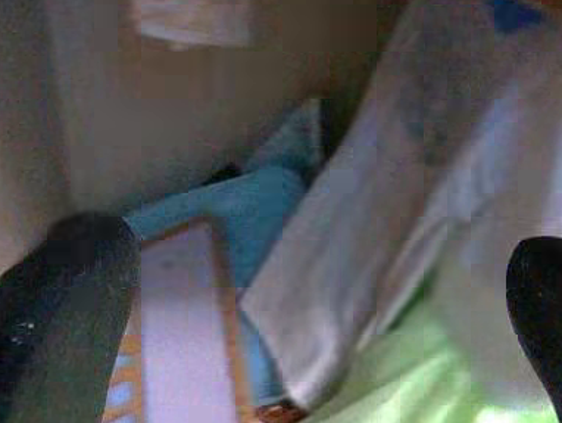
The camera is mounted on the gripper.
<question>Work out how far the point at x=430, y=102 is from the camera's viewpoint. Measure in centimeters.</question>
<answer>Its depth is about 41cm.</answer>
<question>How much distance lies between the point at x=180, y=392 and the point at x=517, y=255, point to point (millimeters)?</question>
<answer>I'd say 467mm.</answer>
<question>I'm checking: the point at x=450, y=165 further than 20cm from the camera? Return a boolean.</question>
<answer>True</answer>
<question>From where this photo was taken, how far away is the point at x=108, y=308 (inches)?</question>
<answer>The point at x=108, y=308 sits about 3in away.</answer>
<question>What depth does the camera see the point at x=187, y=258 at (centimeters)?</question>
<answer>Looks like 61cm.</answer>
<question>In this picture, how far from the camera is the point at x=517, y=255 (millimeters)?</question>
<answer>Its depth is about 102mm.</answer>
